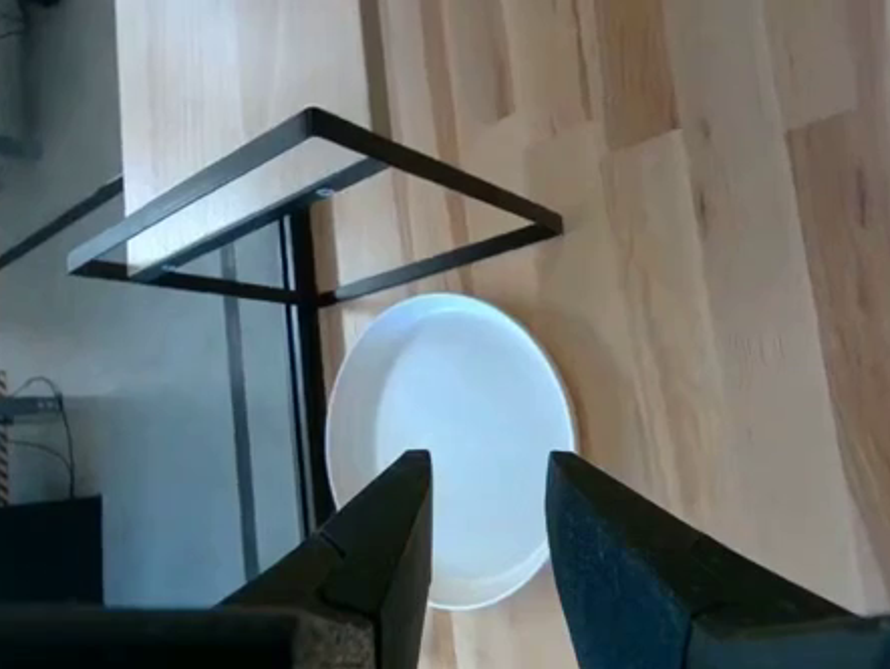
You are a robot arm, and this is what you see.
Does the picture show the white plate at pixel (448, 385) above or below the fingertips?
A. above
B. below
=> A. above
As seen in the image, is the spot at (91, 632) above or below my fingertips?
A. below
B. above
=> A. below
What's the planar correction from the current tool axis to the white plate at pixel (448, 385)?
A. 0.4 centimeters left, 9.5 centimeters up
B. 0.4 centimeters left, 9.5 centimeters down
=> B. 0.4 centimeters left, 9.5 centimeters down
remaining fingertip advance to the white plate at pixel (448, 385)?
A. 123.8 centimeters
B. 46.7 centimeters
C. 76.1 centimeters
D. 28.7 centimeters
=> D. 28.7 centimeters
